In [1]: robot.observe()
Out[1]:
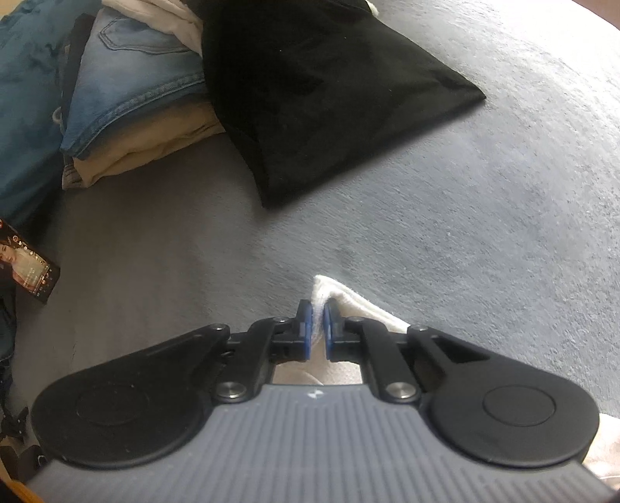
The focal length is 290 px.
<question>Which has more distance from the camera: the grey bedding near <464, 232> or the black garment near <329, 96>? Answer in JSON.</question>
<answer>{"estimate": "black garment"}</answer>
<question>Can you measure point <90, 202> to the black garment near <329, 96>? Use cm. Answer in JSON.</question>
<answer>{"estimate_cm": 33.9}</answer>
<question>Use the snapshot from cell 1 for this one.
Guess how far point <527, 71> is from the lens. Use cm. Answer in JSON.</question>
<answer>{"estimate_cm": 21.4}</answer>
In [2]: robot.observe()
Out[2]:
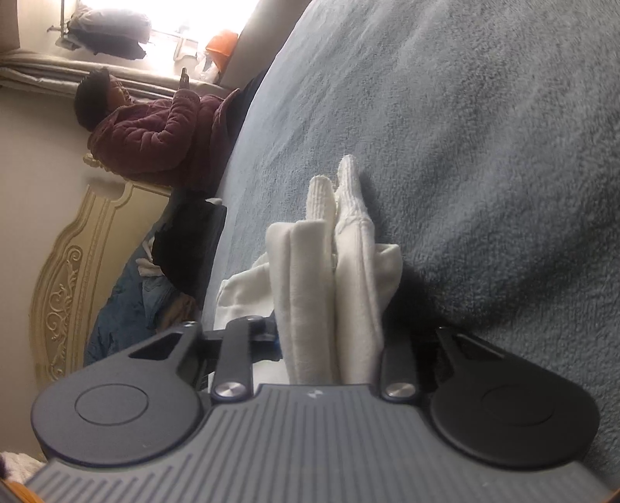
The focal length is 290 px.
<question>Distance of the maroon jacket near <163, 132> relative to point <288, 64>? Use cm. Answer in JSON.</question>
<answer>{"estimate_cm": 51.9}</answer>
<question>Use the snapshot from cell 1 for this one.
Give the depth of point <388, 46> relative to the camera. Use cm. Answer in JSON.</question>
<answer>{"estimate_cm": 25.0}</answer>
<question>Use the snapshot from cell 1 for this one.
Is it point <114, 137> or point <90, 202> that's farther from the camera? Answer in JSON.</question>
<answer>{"estimate": "point <90, 202>"}</answer>
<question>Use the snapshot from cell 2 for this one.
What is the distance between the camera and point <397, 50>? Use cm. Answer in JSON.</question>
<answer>{"estimate_cm": 19.3}</answer>
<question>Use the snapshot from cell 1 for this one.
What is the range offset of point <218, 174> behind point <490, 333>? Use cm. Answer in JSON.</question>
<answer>{"estimate_cm": 8.6}</answer>
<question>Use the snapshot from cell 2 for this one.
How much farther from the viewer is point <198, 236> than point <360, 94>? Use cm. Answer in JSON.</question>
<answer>{"estimate_cm": 45.6}</answer>
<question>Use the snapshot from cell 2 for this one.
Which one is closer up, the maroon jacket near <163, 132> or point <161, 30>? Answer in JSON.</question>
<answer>{"estimate": "maroon jacket near <163, 132>"}</answer>
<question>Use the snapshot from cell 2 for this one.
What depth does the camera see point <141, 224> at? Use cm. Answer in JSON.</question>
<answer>{"estimate_cm": 144.8}</answer>
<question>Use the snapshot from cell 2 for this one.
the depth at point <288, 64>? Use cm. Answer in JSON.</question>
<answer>{"estimate_cm": 49.9}</answer>
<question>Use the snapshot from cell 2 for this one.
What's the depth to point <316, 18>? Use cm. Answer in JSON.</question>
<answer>{"estimate_cm": 42.4}</answer>
